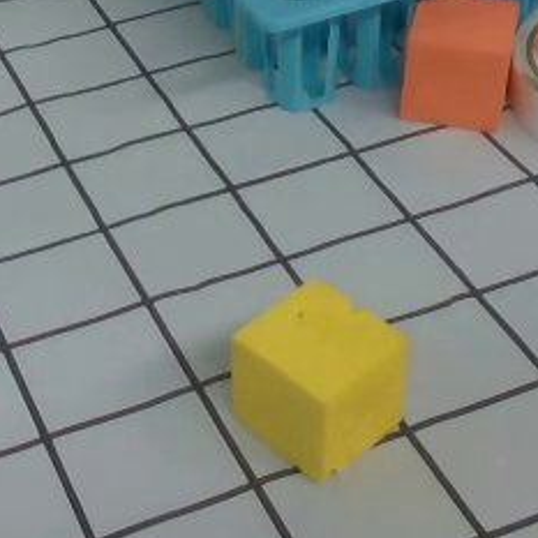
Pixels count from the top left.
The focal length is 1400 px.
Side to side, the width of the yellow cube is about 50 mm.
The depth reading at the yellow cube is 378 mm.
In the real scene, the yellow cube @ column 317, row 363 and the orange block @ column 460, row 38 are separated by 168 mm, point to point.
